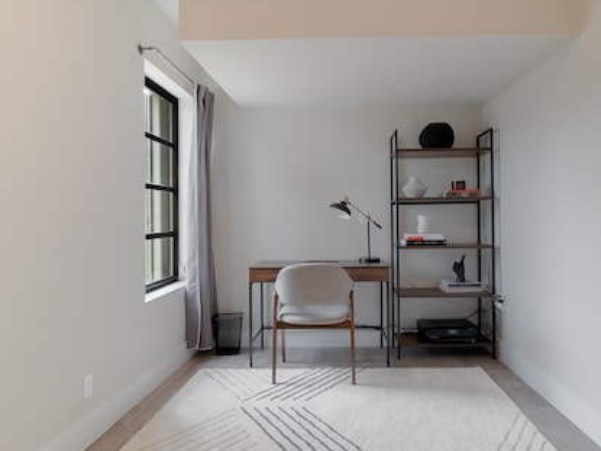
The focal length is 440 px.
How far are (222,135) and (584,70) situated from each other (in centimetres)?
276

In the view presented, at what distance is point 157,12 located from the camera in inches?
113

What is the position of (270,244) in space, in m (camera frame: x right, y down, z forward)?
(-0.25, 0.16, 3.83)

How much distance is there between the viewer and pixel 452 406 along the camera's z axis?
241 cm

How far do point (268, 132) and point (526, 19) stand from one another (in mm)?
2231

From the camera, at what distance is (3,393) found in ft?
5.49

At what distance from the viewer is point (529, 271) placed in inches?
106

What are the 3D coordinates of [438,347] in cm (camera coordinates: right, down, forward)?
(114, 100, 352)

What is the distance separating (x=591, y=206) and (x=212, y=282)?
8.70 feet

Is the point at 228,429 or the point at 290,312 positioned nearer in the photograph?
the point at 228,429

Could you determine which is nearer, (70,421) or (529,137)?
(70,421)

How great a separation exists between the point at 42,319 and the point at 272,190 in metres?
2.22

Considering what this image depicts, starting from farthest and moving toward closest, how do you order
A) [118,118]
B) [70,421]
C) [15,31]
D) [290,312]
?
[290,312], [118,118], [70,421], [15,31]

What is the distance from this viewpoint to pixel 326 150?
12.3 ft

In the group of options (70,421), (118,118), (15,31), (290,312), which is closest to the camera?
(15,31)

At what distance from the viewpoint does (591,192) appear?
6.51ft

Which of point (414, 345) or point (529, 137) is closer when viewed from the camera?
point (529, 137)

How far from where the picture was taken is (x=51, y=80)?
6.28ft

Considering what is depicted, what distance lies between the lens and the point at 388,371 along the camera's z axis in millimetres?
3047

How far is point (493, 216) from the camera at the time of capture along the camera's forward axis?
3.28 m

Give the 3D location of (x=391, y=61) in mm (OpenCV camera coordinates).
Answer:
(542, -960, 2508)

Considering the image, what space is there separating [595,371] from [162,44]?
3142 mm

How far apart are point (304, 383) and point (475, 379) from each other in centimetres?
113
